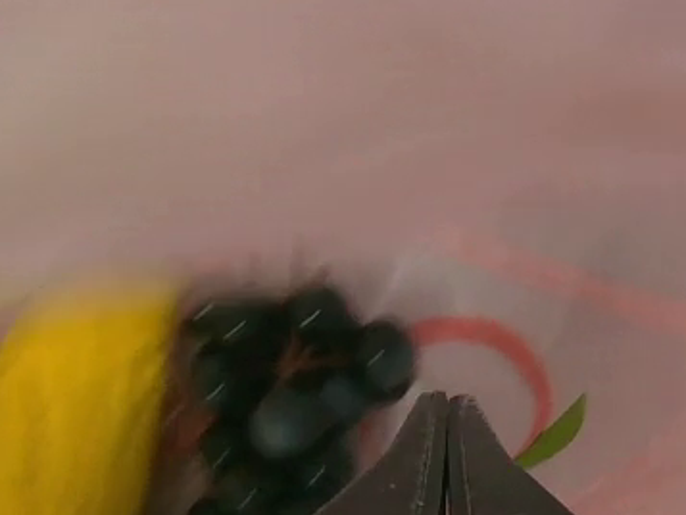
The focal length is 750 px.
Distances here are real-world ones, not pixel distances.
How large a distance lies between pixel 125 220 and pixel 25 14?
0.224 feet

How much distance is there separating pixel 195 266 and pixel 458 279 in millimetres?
80

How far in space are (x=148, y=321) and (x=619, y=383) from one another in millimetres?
140

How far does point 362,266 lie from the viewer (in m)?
0.23

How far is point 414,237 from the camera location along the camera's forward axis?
0.23 m

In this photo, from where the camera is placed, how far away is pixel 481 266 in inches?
8.82

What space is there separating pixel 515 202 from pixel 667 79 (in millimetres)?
59

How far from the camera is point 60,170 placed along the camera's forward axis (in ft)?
0.79

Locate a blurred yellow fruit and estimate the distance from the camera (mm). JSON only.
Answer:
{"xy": [68, 416], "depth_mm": 209}

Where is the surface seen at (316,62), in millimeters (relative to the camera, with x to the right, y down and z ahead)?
(-8, -58, 233)

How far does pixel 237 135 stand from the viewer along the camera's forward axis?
9.26 inches

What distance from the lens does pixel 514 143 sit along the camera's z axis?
0.735ft

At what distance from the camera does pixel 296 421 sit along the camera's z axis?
0.652 feet

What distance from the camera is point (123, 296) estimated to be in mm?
230

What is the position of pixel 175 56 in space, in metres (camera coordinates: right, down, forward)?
(-0.050, -0.060, 0.239)
